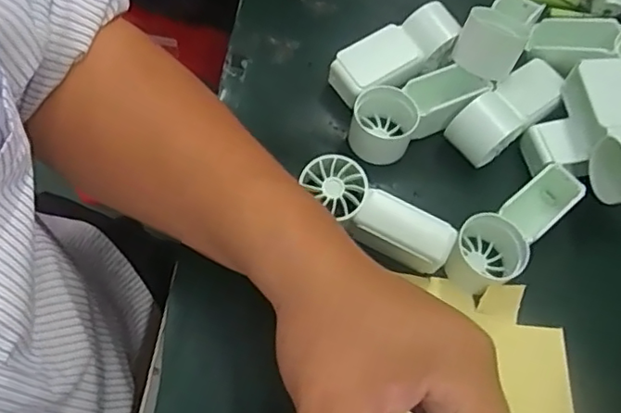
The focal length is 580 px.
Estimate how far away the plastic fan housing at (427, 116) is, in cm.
37.5
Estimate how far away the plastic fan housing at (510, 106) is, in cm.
37.4
